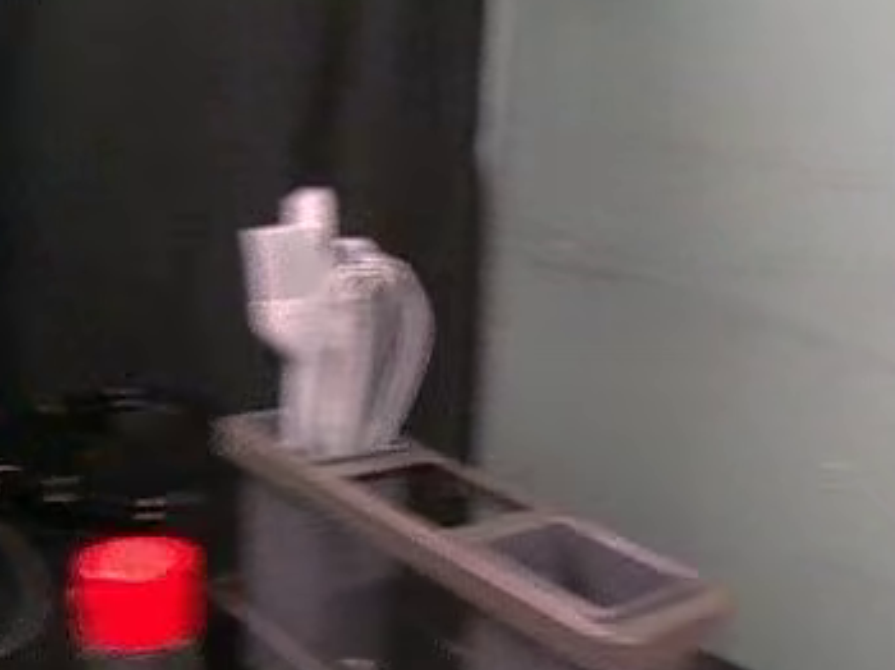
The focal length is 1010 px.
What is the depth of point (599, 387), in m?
1.036
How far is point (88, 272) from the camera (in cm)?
93.3
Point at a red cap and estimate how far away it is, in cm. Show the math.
Position in the image: (134, 586)
Endpoints: (70, 595), (203, 595)
Apparent span = 203 - 70 = 133 px
Physical span ≈ 3.6 cm
Distance from the camera = focal length · physical span / apparent span = 1010 · 3.6 / 133 = 27.3 cm
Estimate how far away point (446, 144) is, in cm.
105.0
